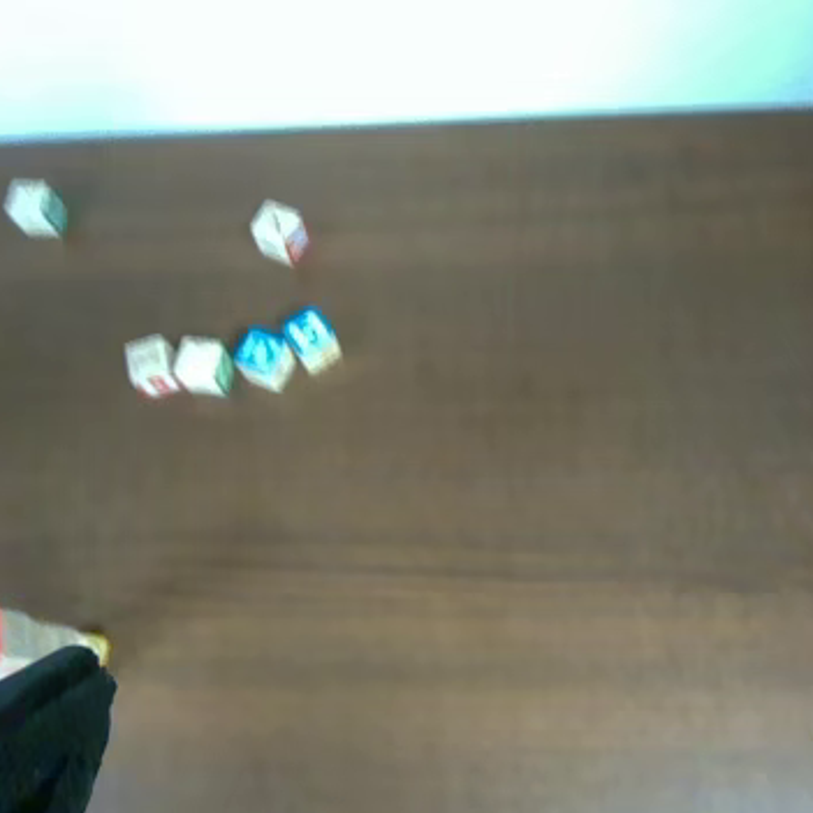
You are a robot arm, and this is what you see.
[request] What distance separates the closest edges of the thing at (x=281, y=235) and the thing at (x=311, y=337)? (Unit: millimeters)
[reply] 68 millimeters.
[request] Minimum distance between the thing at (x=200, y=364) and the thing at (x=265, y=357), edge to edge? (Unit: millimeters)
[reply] 9 millimeters.
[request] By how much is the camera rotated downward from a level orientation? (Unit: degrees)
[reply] 65°.
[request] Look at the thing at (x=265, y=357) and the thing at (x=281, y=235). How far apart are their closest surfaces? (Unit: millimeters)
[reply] 82 millimeters.
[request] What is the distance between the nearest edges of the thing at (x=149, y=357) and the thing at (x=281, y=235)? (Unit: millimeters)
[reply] 109 millimeters.
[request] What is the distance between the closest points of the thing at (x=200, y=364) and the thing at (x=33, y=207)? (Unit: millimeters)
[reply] 185 millimeters.
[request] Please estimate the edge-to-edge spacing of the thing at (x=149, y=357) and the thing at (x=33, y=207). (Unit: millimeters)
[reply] 160 millimeters.
